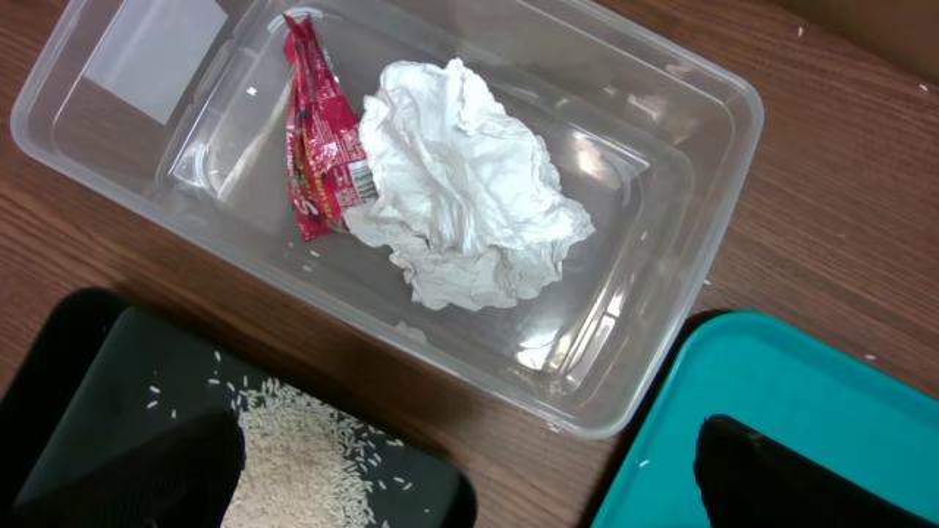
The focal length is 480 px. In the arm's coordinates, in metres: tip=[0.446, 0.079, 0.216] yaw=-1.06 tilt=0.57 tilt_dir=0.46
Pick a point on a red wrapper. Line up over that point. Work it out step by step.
Red wrapper: pixel (327, 166)
Where the gripper would land: (457, 369)
Offset right in the image ≈ -0.082 m
Offset up in the image ≈ 0.118 m
Image right, in the arm's axes = (cos(yaw), sin(yaw)) = (cos(-1.06), sin(-1.06)) = (0.489, -0.872)
Image up, in the arm's axes = (-sin(yaw), cos(yaw)) = (0.872, 0.489)
Move = offset right × image right + offset up × image up = -0.082 × (0.489, -0.872) + 0.118 × (0.872, 0.489) = (0.063, 0.129) m
Target = tip + move = (0.446, 0.079) + (0.063, 0.129) = (0.509, 0.208) m
Length of the move = √(0.063² + 0.129²) = 0.144 m
Lined up already (within 0.02 m)? 0.144 ≥ 0.02, so no
